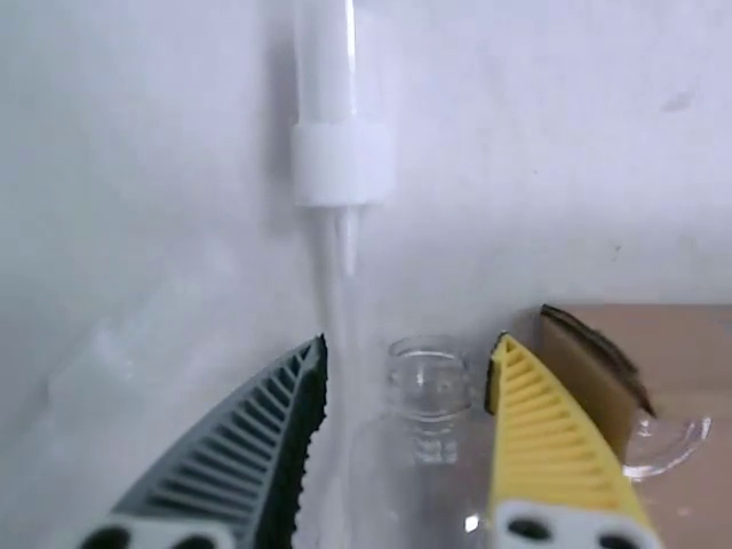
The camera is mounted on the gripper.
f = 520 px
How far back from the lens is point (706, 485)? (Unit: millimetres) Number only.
151

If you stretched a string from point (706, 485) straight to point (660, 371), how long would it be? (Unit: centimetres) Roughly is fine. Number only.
8

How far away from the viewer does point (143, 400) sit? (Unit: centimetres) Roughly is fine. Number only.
14

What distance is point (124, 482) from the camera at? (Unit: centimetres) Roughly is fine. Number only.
15

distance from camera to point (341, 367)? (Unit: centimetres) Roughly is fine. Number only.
14

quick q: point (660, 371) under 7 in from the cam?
Yep.

